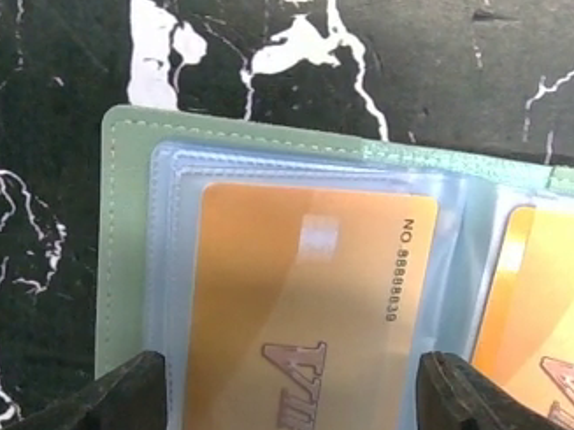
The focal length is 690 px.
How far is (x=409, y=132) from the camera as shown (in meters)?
0.159

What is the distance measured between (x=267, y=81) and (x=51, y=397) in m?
0.100

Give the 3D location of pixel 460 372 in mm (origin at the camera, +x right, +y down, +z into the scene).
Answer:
(32, 29, 124)

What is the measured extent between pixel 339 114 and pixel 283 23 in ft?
0.076

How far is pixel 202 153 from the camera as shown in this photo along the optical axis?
6.30 inches

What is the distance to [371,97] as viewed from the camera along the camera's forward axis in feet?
0.518

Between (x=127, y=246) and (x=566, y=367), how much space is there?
0.366 ft

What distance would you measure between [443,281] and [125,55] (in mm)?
89

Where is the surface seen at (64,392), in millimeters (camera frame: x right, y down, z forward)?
(-59, 47, 182)

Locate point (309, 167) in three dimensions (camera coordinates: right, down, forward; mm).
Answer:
(5, -10, 158)

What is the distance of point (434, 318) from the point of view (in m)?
0.165

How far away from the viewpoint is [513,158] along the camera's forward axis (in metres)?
0.158

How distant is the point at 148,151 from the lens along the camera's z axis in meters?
0.163

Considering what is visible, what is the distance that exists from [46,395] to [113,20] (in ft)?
0.317

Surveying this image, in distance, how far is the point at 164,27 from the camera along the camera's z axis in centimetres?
15.8

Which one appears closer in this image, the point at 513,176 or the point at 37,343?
the point at 513,176

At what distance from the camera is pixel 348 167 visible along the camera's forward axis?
15.9cm

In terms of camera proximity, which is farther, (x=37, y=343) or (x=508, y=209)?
(x=37, y=343)

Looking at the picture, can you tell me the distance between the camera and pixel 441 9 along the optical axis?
5.99 inches
